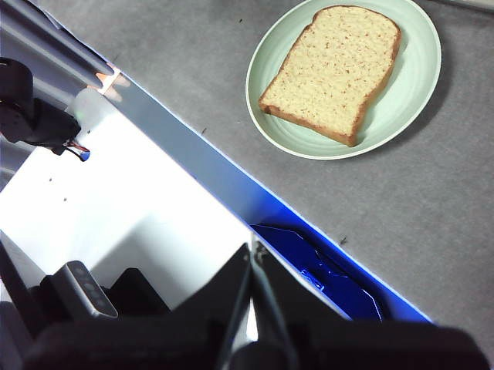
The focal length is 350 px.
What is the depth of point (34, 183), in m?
0.52
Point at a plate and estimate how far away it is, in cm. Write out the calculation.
Position in the image: (421, 85)
Edges: (246, 80), (437, 80)
Size in the image = 437 − 246 = 191 px
Physical size ≈ 19.9 cm
Distance from the camera = focal length × physical size / size in the image = 350 × 19.9 / 191 = 36.5 cm
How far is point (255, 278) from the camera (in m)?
0.11
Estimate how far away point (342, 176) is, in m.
0.35
